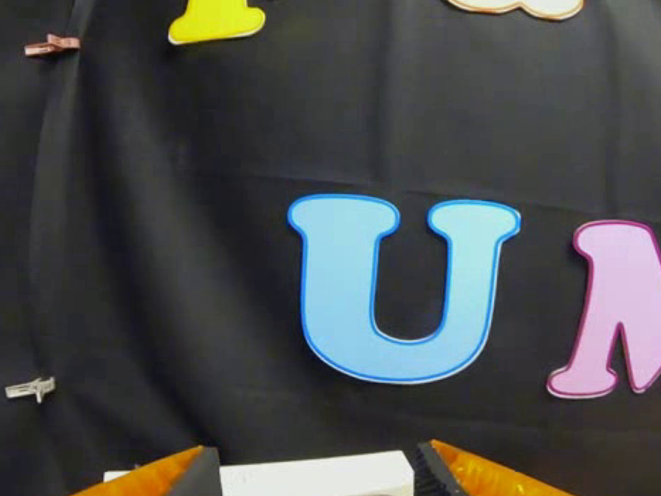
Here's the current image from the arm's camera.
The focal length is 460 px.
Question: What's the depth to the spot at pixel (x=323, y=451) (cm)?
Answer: Measured from the camera, the spot at pixel (x=323, y=451) is 63.4 centimeters away.

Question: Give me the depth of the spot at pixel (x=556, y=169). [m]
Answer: The spot at pixel (x=556, y=169) lies at roughly 0.566 meters from the camera.

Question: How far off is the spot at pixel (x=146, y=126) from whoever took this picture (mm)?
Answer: Measured from the camera, the spot at pixel (x=146, y=126) is 692 millimeters away.

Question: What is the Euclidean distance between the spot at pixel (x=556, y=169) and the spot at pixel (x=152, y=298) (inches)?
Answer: The spot at pixel (x=152, y=298) lies at a distance from the spot at pixel (x=556, y=169) of about 25.6 inches.

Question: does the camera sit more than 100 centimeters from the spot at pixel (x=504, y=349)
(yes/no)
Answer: no

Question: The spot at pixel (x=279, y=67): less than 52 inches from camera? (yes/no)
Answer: yes

